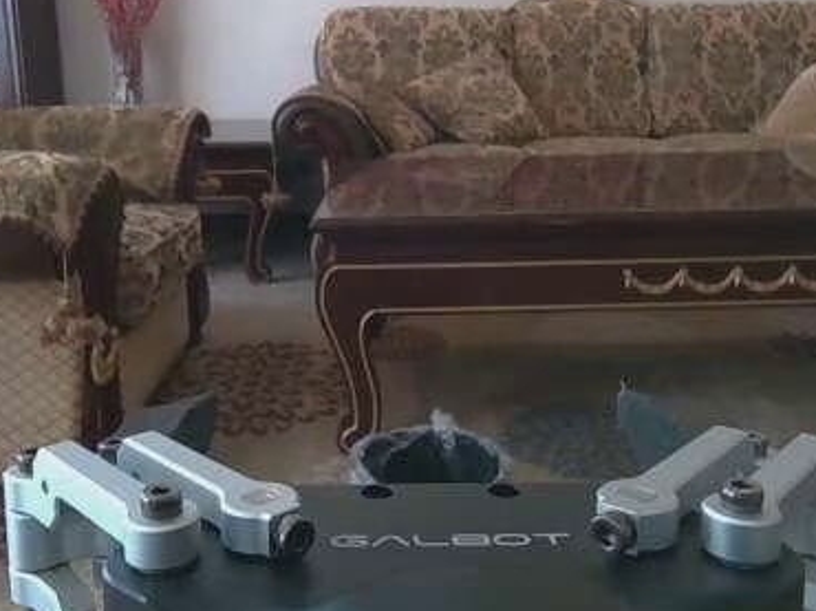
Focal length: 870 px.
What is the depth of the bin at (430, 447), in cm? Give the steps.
Physical span: about 21.2 cm
Endpoints: (356, 446), (501, 449)
Span in pixels = sqrt((501 - 356)^2 + (449 - 446)^2) = 145 px
Depth = focal length * physical span / span in pixels = 870 * 21.2 / 145 = 127.2 cm
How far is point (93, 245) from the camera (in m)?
1.534
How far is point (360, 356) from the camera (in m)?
1.754
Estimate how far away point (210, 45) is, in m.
3.665
